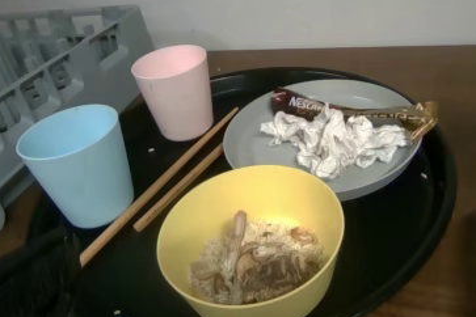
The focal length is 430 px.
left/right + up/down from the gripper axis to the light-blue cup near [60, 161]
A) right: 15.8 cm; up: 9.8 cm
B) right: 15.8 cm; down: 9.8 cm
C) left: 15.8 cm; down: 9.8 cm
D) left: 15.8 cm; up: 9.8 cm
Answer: C) left: 15.8 cm; down: 9.8 cm
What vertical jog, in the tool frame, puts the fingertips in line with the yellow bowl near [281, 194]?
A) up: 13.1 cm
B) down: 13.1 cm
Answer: B) down: 13.1 cm
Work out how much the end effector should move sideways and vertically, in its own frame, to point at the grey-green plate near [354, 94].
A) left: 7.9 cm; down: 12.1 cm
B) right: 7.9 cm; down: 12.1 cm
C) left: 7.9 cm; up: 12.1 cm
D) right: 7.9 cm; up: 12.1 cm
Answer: B) right: 7.9 cm; down: 12.1 cm
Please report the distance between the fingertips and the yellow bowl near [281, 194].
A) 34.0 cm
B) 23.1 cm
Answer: B) 23.1 cm
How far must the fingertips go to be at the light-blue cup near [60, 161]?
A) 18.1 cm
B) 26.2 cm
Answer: B) 26.2 cm
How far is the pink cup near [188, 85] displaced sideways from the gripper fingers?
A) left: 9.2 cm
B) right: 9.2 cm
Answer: A) left: 9.2 cm
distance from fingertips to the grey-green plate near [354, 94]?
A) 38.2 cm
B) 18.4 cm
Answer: A) 38.2 cm
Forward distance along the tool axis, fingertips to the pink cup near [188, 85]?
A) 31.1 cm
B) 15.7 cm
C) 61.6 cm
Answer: A) 31.1 cm
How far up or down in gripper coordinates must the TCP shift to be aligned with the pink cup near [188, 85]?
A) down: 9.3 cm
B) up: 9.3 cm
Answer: A) down: 9.3 cm
